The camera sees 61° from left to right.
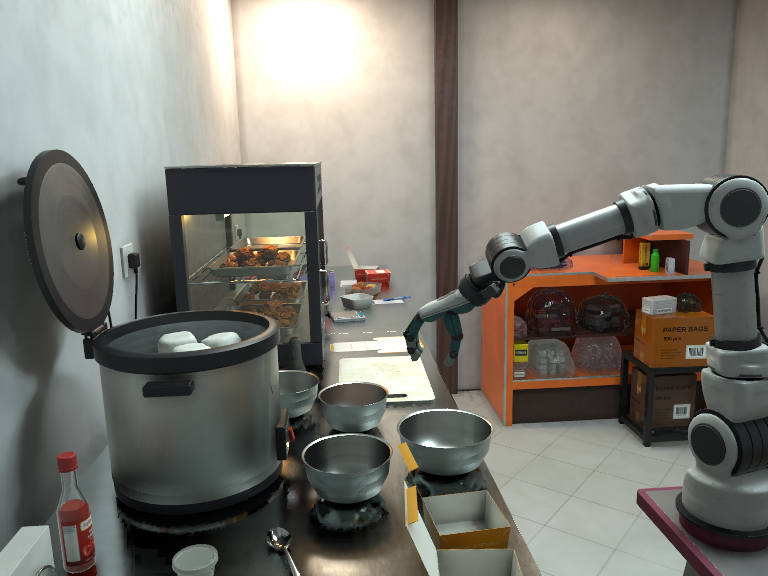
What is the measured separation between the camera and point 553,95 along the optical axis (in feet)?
13.25

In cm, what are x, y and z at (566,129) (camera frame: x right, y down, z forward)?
(115.2, -100.1, 408.6)

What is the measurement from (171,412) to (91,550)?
23.8 centimetres

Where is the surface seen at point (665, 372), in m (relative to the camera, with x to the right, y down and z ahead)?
(1.480, 0.444, 3.402)

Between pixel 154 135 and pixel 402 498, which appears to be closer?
pixel 402 498

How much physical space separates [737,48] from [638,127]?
0.75 meters

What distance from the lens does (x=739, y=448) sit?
111.5cm

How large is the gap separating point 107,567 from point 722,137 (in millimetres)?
4336

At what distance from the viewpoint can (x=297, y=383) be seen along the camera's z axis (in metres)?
1.68

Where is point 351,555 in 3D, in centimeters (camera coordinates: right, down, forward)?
(-5.1, 42.4, 102.5)

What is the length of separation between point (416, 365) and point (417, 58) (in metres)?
2.59

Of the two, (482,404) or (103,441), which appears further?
(482,404)

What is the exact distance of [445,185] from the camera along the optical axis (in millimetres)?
4043

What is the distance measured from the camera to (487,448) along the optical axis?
127.0cm

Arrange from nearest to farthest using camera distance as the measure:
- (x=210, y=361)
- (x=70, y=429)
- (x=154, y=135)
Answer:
(x=210, y=361) → (x=70, y=429) → (x=154, y=135)

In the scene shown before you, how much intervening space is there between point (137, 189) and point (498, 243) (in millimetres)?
1191

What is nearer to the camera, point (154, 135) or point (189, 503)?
point (189, 503)

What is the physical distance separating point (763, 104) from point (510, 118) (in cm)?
146.2

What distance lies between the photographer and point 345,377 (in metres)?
1.83

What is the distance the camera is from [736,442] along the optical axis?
111.9 cm

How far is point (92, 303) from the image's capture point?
48.27 inches

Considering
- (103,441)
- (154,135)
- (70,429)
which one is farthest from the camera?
(154,135)

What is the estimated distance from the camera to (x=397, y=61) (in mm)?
3929
